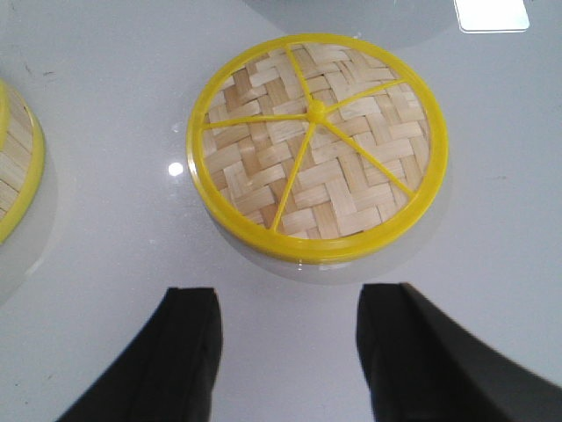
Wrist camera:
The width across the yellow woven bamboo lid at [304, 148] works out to 21.5 cm.
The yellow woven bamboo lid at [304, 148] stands 4.1 cm high.
